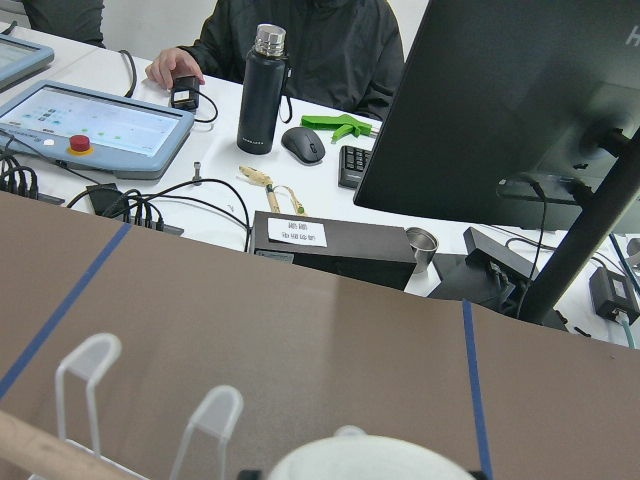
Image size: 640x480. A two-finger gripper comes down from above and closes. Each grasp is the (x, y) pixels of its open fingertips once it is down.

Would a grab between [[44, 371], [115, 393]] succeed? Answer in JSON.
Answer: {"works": true}

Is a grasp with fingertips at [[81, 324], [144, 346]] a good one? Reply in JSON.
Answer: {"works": false, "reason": "slips"}

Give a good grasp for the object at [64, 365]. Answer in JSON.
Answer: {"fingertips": [[45, 382], [118, 381]]}

